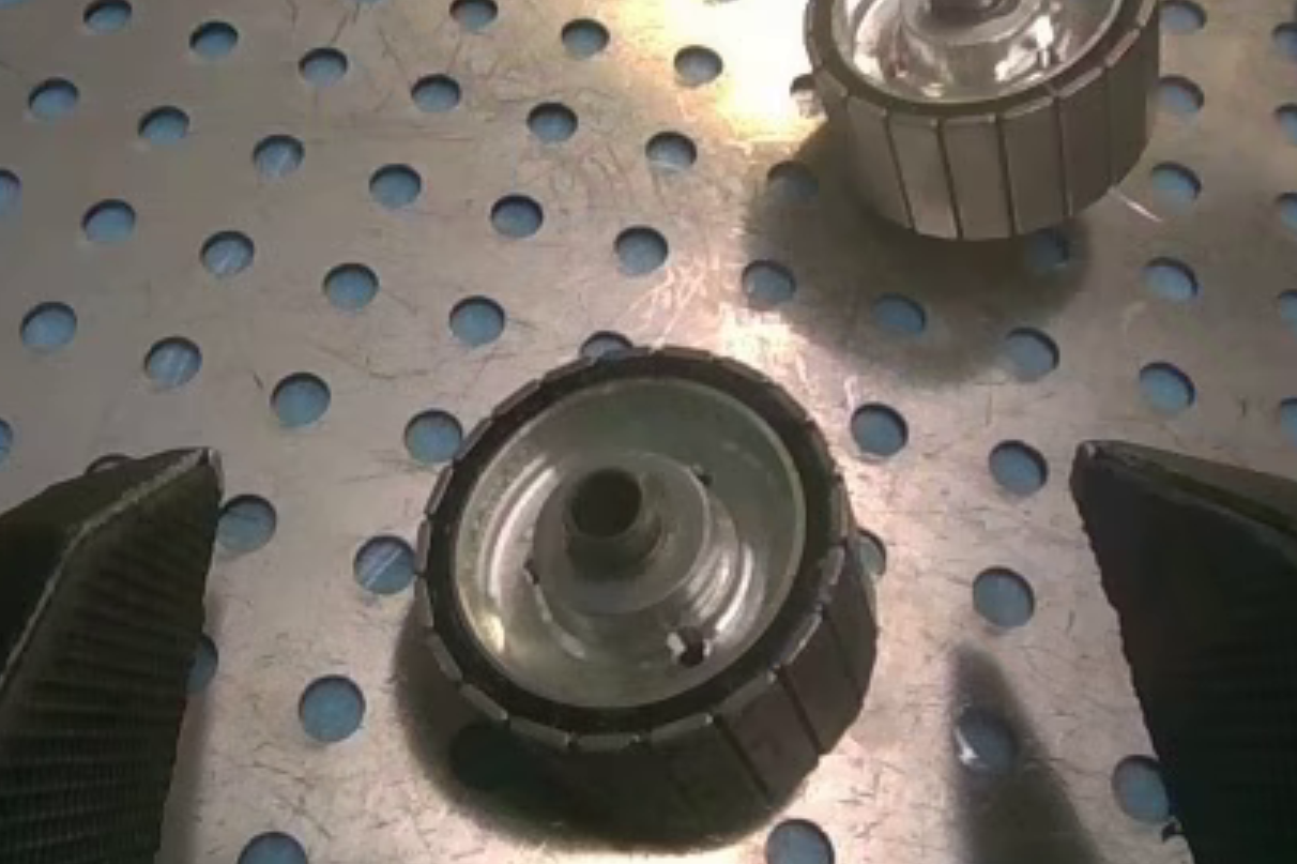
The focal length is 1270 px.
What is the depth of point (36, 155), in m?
0.15
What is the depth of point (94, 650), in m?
0.08
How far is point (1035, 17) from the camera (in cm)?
12.9
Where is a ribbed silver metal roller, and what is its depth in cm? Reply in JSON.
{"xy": [983, 24], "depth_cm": 13.1}
